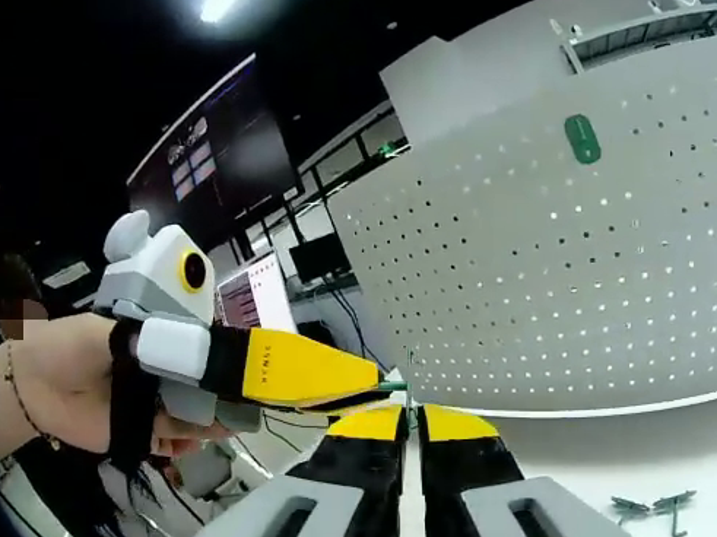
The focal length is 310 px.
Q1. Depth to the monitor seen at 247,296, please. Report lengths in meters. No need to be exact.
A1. Maybe 0.78 meters.

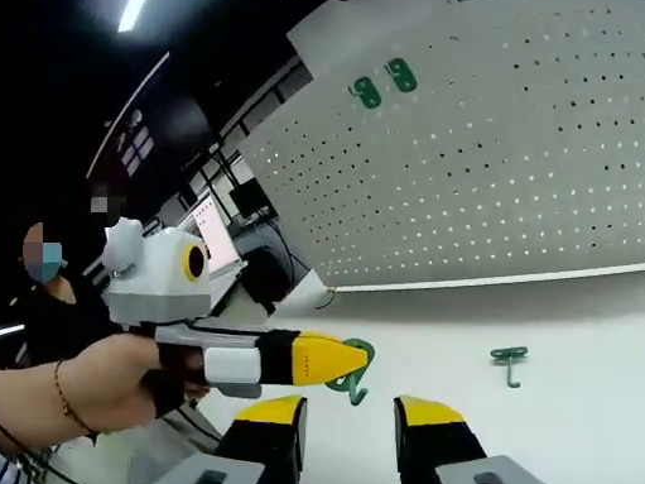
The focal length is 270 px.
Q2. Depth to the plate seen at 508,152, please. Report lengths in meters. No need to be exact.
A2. Maybe 0.24 meters.

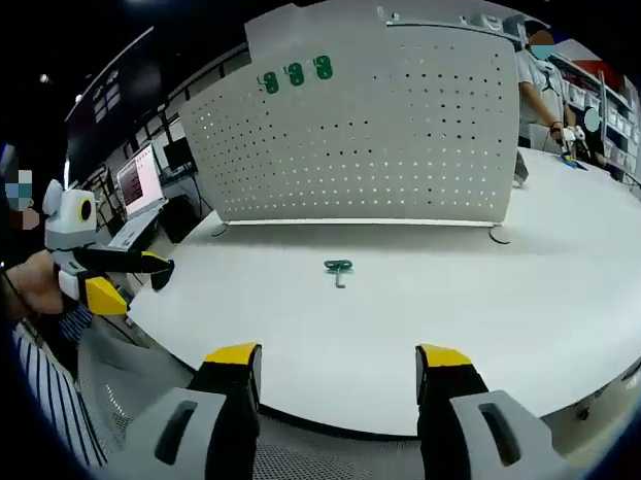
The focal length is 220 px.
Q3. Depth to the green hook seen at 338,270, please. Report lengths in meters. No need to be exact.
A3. Maybe 0.35 meters.

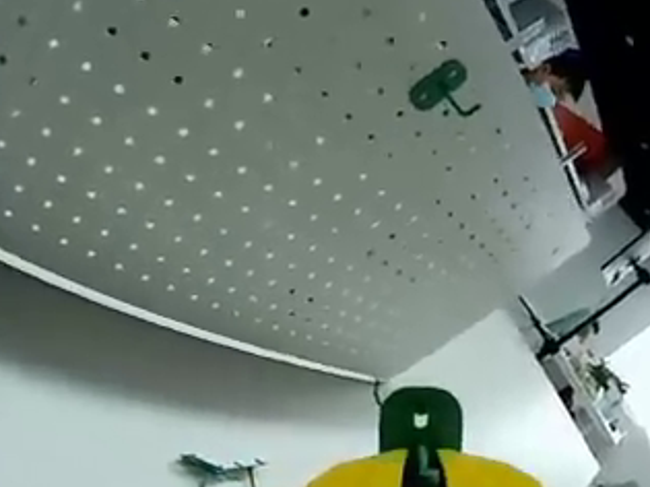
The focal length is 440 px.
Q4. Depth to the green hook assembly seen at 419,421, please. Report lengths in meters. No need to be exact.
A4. Maybe 0.12 meters.

